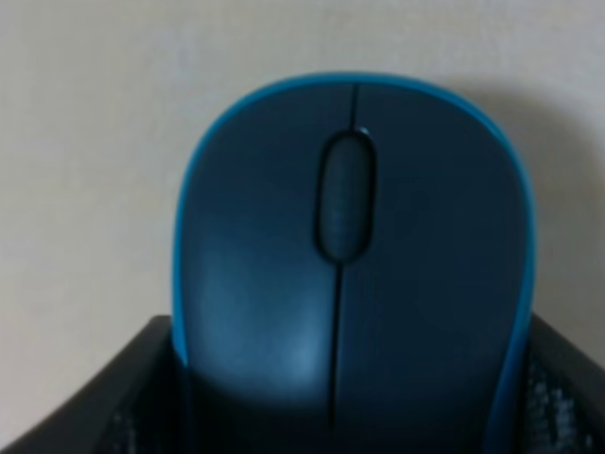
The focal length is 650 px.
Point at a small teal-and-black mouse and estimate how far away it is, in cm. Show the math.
Pixel: (352, 260)
Edges: (174, 262), (533, 264)
Span in pixels = √((533 − 174)² + (264 − 262)²) = 359 px
Actual span ≈ 5.8 cm
Distance from the camera = focal length × actual span / span in pixels = 650 × 5.8 / 359 = 10.5 cm
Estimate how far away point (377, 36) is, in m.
0.16
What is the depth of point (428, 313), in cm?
9.9
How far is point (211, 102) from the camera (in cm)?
16.7
